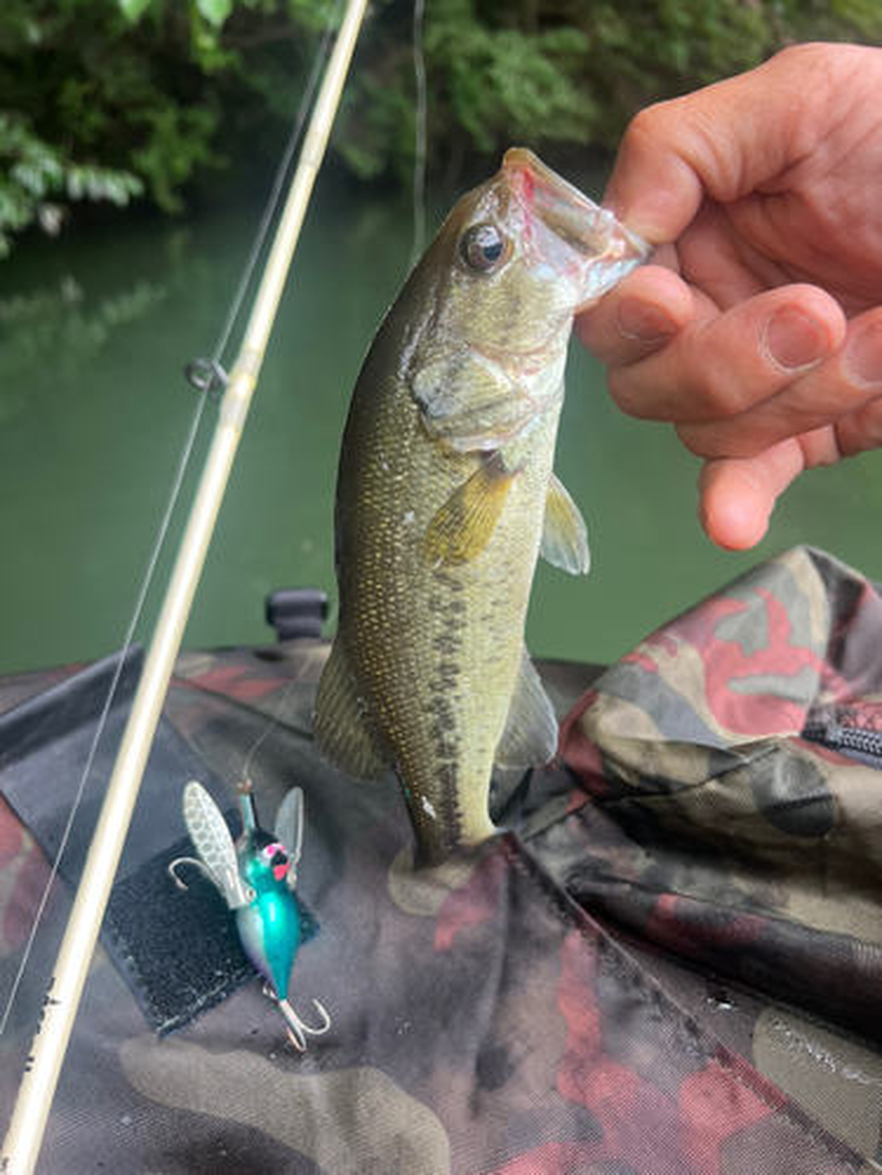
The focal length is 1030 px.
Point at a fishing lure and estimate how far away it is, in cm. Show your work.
Location: (255, 887)
Edges: (194, 781), (304, 1049)
Apparent span = sqrt((304 - 194)**2 + (1049 - 781)**2) = 290 px
Physical span ~ 8.0 cm
Distance = focal length * physical span / apparent span = 1030 * 8.0 / 290 = 28.4 cm
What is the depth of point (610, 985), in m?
0.28
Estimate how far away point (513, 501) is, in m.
0.28
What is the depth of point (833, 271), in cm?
33.5
